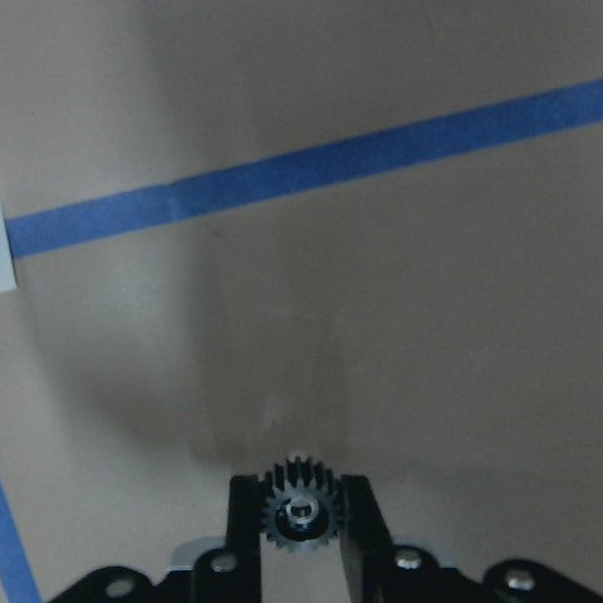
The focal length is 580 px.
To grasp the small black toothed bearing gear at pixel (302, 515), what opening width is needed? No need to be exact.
0.02m
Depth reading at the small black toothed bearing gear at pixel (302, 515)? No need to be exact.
0.15m
